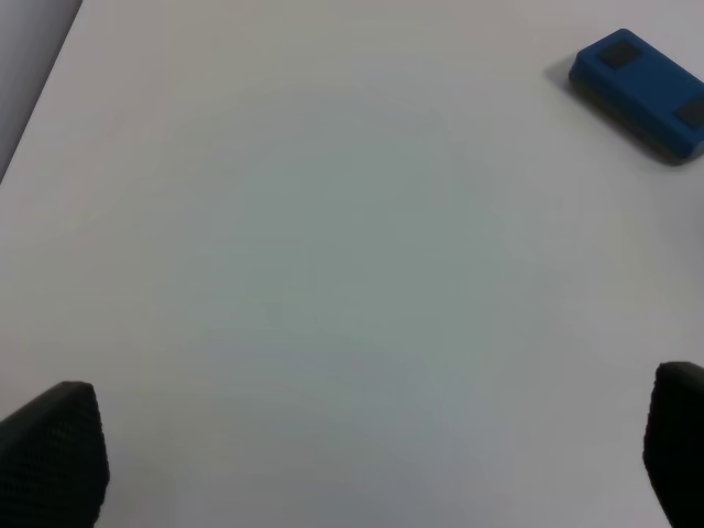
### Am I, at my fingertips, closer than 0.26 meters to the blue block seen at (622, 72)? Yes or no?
No.

